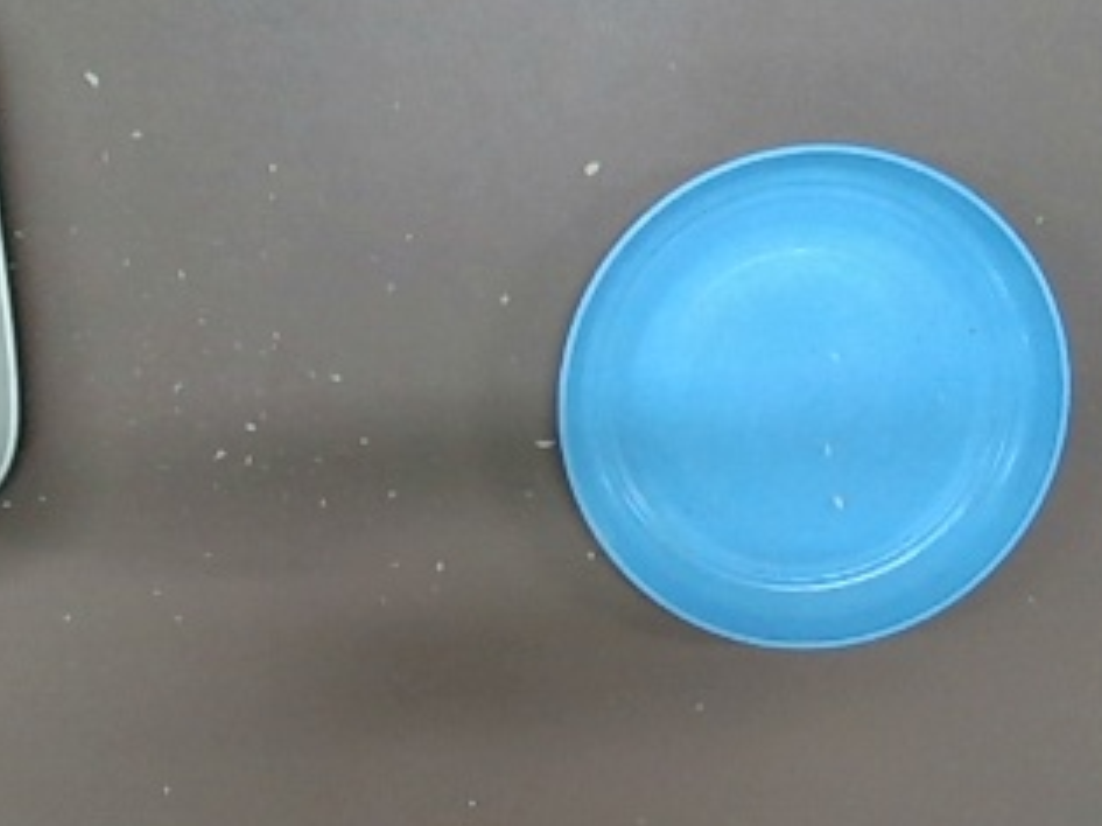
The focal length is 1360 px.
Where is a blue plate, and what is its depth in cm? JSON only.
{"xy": [813, 365], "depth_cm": 54.0}
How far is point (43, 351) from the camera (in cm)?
54.5
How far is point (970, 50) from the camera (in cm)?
51.9
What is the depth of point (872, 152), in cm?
50.5
